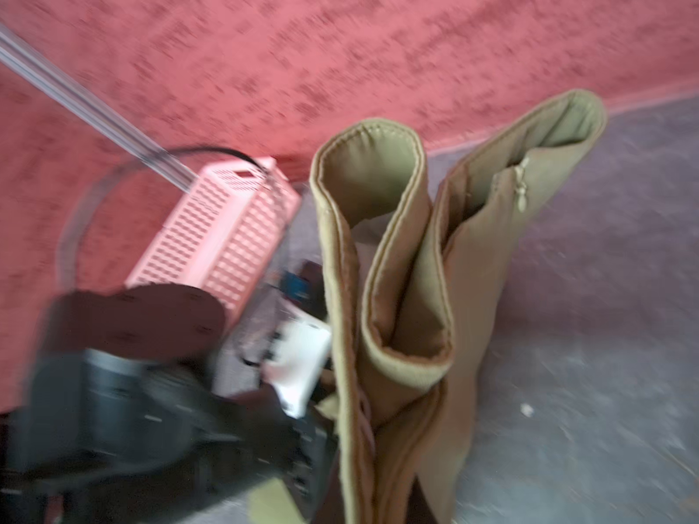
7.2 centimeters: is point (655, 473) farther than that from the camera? yes
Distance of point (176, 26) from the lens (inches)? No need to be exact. 15
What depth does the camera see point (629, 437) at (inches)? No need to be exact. 7
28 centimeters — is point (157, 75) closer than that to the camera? no
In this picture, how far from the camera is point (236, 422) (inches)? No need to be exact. 7
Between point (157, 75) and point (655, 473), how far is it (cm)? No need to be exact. 69
